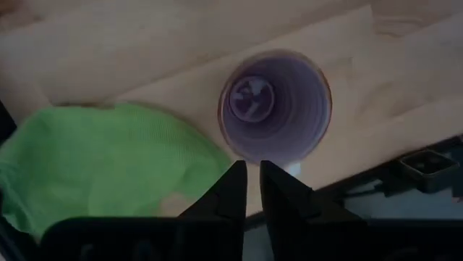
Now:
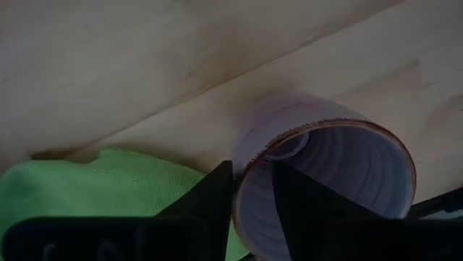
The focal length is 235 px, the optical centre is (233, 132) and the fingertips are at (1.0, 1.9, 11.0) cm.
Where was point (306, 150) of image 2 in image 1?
[273, 114]
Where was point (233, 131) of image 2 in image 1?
[216, 97]
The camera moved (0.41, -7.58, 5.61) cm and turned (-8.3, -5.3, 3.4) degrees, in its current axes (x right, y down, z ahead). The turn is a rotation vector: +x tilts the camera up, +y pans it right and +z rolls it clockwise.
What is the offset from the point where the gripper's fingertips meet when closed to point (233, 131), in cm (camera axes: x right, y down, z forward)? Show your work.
Same point in image 1: (216, 97)
Lens distortion: small
Corrected for the turn = (216, 97) rotated by (8.3, 5.3, -3.4) degrees = (234, 62)
Parallax in y = 62 - 131 = -69 px
Pixels from centre = 62 - 132 = -70 px
Depth = (focal length · move down - pixels from centre · move ahead) / parallax = (235 · (-7.58) - (-70) · 5.61) / (-69) = (-1781.3 - (-392.7)) / (-69) = -1388.6 / (-69) = 20.1 cm
Right of the camera = (x - centre x) · depth / focal length = (233 - 233) · 20.1 / 235 = 0.0 cm
Down from the camera = (y - centre y) · depth / focal length = (131 - 132) · 20.1 / 235 = -0.1 cm
Offset = (right, down, depth) - fingertips = (0.0, -0.1, 20.1) - (1.0, 1.9, 11.0) = (-1.0, -2.0, 9.1) cm
Is that point where the fingertips would close? no
